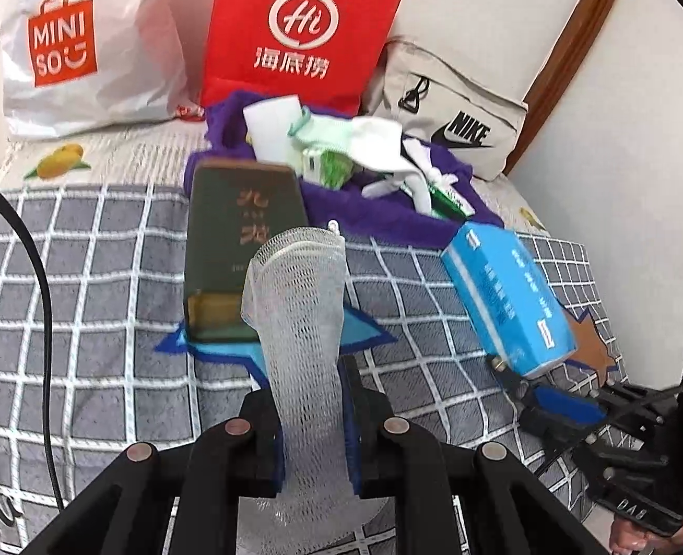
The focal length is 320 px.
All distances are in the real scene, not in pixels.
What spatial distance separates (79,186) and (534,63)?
89.4 centimetres

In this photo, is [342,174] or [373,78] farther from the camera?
[373,78]

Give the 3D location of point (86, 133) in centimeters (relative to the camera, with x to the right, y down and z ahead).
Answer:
(-30.3, -17.9, 26.8)

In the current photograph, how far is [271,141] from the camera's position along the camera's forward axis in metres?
0.273

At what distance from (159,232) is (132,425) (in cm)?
14.7

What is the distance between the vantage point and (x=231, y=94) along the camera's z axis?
1.152ft

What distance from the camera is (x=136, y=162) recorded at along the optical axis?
0.887ft

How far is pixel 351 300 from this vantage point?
256mm

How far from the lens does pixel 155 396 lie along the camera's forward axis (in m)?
0.156

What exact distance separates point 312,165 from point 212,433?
0.820 feet

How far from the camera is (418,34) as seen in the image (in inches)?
17.92

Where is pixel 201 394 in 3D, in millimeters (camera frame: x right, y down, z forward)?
(-83, 70, 170)

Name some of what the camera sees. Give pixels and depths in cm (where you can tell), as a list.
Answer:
- white mesh net sleeve [299, 297]
- white shopping bag [85, 36]
- red paper bag [304, 20]: 30.1 cm
- checked bedspread [59, 286]: 16.4 cm
- black cable [33, 255]
- beige pouch [456, 130]: 45.9 cm

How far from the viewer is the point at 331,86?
0.384 m

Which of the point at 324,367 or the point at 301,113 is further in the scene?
the point at 301,113

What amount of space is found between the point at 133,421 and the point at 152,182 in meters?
0.199

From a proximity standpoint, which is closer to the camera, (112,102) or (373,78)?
(112,102)

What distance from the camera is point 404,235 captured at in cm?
31.8
